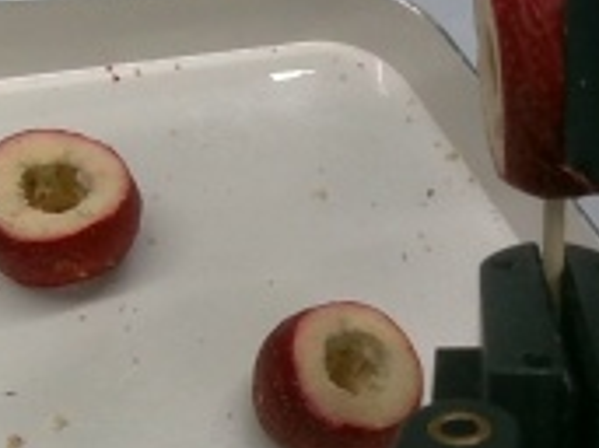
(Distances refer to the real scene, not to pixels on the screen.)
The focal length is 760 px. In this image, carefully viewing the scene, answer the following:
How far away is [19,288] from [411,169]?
95 mm

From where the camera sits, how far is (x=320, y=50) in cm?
22.3

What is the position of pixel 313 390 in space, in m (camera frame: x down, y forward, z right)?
(0.029, 0.134, 0.003)

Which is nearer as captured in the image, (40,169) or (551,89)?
(551,89)

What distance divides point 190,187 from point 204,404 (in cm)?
5.4

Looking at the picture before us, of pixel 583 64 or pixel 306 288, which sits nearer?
pixel 583 64

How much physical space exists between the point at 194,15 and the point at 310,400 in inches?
4.51

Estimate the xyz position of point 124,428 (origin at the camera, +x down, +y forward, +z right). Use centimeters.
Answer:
(3.7, 14.6, -3.1)

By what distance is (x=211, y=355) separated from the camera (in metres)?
0.16

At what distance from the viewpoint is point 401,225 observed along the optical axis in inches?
7.39

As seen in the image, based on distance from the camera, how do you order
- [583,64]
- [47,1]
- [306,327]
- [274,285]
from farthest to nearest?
[47,1] > [274,285] > [306,327] > [583,64]

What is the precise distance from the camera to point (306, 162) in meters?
0.20

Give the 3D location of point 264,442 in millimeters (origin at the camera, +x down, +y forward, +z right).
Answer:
(42, 148, -6)

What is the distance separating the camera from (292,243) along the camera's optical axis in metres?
0.18

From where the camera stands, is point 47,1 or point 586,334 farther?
point 47,1

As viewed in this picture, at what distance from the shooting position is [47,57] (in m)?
0.20

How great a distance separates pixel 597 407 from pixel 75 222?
4.30 inches

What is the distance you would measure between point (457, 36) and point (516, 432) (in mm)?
202

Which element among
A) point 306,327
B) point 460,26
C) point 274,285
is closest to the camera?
point 306,327

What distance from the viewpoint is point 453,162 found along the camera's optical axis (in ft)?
0.67

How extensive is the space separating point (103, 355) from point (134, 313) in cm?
1.1

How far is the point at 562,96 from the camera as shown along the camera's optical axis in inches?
2.72

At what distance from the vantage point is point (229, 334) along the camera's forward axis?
0.530 feet
